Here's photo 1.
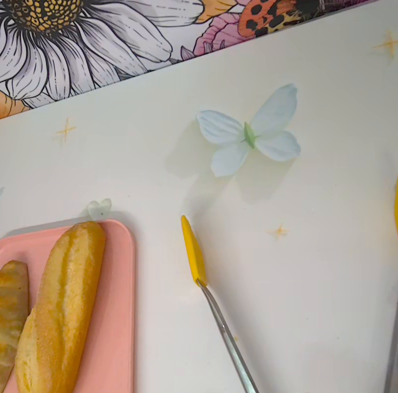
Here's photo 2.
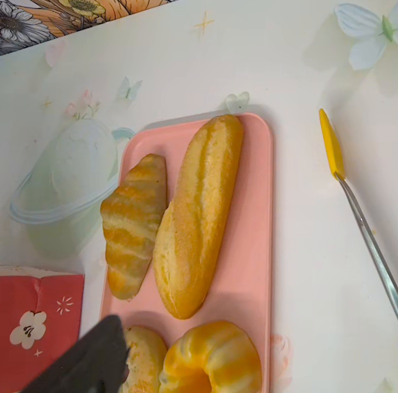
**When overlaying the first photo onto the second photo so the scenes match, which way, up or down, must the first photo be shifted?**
up

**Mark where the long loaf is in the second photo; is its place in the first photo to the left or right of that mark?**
left

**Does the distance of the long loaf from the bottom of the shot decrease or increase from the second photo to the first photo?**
decrease

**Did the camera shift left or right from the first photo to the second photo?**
left

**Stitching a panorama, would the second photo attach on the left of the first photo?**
yes

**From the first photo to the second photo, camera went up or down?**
down

